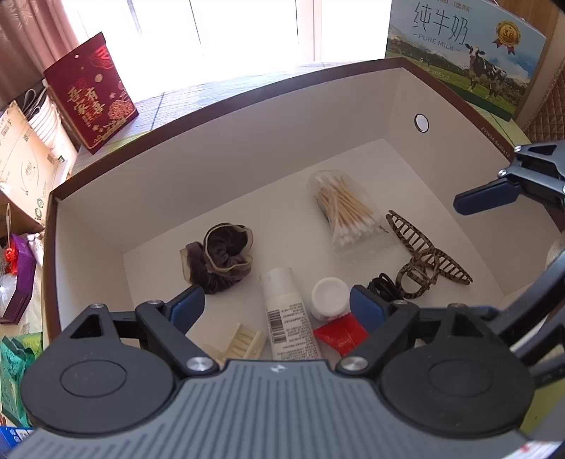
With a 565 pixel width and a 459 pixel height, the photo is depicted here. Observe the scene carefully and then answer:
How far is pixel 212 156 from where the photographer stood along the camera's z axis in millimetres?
209

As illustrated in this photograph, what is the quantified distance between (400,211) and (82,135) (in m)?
0.448

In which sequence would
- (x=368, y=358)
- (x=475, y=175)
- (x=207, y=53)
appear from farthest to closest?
1. (x=207, y=53)
2. (x=475, y=175)
3. (x=368, y=358)

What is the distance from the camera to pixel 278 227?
254mm

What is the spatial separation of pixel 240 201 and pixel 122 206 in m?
0.120

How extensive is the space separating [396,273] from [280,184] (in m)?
0.149

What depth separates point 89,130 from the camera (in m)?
0.308

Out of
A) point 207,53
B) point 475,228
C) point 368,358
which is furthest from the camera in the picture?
point 207,53

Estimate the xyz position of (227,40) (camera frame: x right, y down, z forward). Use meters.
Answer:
(-0.282, -1.039, 1.200)

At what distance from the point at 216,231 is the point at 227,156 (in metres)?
0.066

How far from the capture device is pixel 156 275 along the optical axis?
0.776ft

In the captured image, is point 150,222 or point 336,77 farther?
point 150,222

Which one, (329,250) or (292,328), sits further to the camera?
(329,250)

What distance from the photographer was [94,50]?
0.234m

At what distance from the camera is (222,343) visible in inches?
8.06

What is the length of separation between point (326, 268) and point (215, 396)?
0.192 m

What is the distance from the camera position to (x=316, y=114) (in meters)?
0.224

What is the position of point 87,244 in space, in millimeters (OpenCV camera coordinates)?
(-164, 18, 183)

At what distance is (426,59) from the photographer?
1.100 ft

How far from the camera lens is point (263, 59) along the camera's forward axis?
4.505 ft

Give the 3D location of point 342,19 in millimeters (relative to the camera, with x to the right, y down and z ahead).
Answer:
(275, -865, 838)

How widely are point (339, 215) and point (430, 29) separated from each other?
0.367m

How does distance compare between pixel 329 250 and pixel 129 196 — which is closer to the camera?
pixel 129 196
